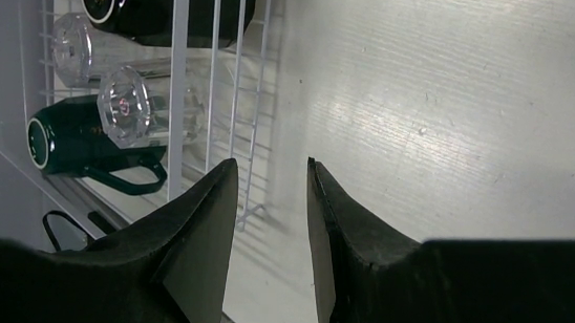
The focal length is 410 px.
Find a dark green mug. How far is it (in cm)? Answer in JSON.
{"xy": [68, 144], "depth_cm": 36.0}
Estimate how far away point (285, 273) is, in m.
0.38
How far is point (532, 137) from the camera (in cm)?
23.6
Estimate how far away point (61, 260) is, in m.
0.04
